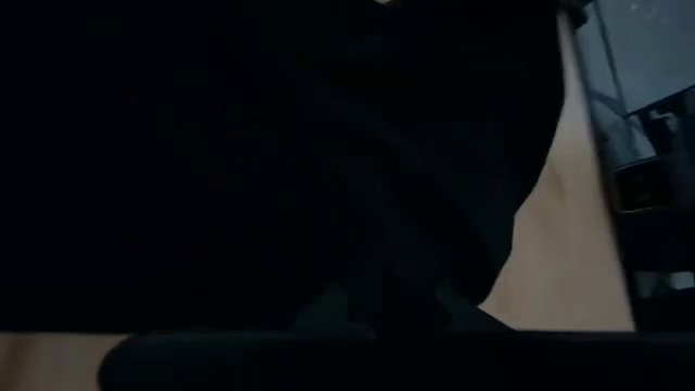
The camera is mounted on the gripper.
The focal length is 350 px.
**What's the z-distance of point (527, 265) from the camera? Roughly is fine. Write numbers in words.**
twenty-seven centimetres

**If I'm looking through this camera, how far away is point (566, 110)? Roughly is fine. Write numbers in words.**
thirty-five centimetres

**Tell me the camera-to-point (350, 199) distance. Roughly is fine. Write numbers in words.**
twenty-one centimetres

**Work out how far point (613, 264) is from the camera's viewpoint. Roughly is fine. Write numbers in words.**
thirty-one centimetres

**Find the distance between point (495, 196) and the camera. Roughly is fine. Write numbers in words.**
twenty-six centimetres

